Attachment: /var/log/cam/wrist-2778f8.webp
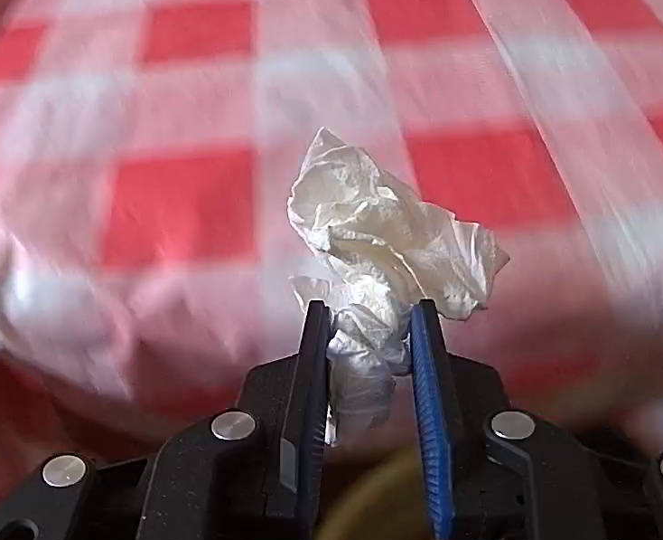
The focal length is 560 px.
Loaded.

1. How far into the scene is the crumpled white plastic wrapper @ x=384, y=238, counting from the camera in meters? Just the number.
0.127
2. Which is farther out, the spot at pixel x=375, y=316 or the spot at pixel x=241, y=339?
spot at pixel x=241, y=339
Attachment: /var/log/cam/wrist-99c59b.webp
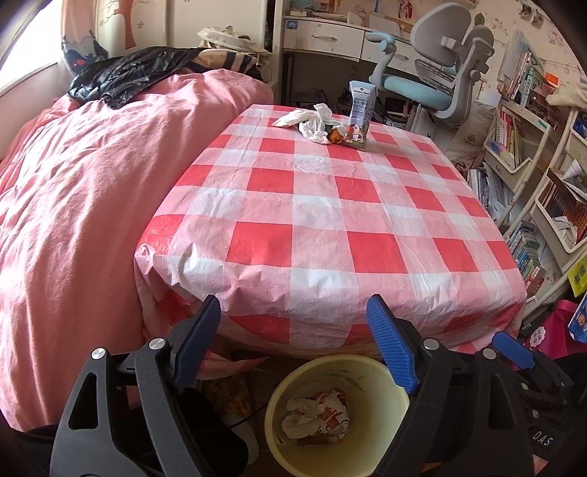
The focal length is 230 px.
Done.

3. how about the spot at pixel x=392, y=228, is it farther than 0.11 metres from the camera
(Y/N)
Y.
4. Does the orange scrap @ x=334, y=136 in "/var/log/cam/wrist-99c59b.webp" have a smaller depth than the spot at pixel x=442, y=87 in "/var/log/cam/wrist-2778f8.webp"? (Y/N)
N.
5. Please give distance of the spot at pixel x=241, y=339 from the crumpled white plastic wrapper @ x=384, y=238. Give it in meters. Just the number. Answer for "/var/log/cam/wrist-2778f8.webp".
0.071
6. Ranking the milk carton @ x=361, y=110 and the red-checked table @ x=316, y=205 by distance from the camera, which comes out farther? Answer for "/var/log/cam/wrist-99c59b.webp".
milk carton
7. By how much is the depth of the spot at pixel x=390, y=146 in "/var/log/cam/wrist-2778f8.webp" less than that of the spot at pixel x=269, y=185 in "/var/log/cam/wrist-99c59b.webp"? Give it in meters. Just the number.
0.067
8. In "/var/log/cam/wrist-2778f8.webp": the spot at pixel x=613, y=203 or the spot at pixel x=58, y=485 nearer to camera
spot at pixel x=58, y=485
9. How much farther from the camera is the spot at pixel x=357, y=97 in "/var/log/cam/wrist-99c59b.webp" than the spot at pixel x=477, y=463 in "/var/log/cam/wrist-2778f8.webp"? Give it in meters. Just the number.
0.228
